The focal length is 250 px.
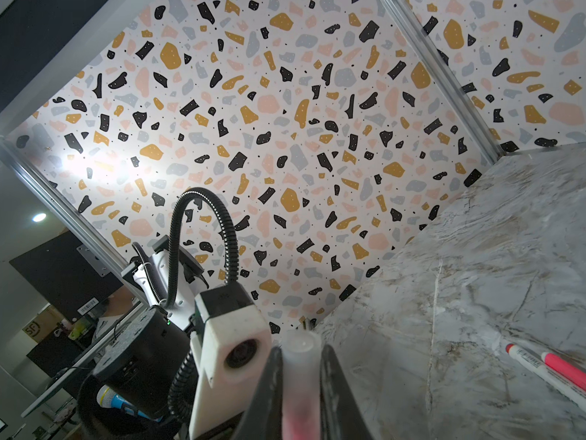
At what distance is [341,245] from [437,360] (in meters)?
0.410

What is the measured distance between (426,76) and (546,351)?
2.220ft

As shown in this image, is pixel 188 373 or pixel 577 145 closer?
pixel 188 373

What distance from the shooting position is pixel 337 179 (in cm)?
73.4

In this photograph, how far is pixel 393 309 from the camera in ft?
1.716

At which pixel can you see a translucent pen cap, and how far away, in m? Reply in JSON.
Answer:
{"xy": [299, 375], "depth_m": 0.082}

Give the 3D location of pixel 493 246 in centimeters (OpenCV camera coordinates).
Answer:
(37.9, 4.6, 45.2)

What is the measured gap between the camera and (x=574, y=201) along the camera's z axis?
397mm

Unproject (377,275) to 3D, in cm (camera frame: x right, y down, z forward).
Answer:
(23.3, 14.3, 66.8)

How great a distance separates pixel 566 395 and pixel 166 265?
1.659 ft

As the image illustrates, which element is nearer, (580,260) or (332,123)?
(580,260)

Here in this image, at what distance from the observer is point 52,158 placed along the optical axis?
0.713 meters

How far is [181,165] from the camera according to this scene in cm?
72.9

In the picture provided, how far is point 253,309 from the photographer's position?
147mm

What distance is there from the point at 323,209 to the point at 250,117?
329 millimetres

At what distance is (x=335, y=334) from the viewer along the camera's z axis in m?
0.604

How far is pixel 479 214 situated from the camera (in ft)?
1.798

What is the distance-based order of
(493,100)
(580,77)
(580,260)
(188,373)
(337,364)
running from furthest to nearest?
(493,100)
(580,77)
(580,260)
(188,373)
(337,364)
